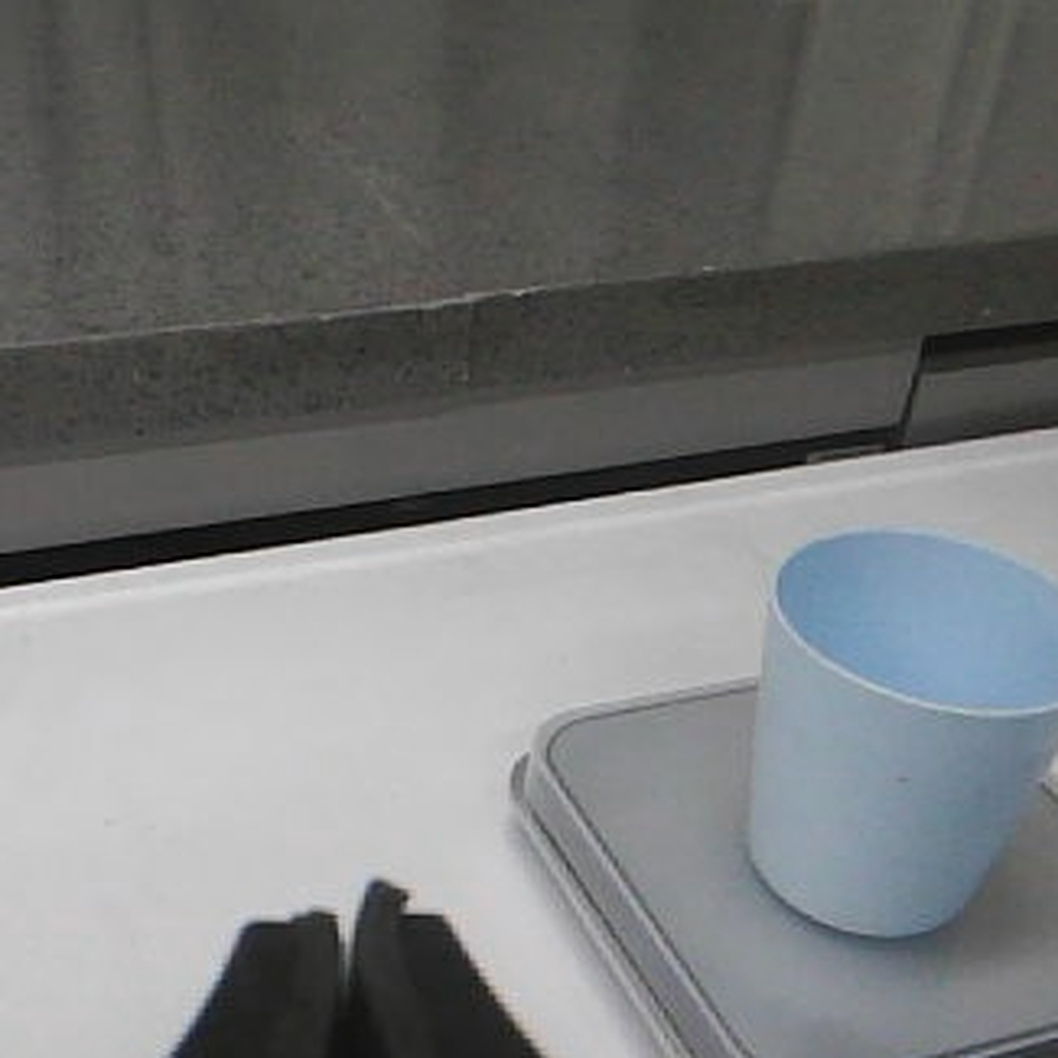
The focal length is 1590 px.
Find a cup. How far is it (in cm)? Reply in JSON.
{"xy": [877, 743], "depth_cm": 36.2}
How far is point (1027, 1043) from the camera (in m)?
0.386
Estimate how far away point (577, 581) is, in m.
0.603
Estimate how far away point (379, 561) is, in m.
0.612
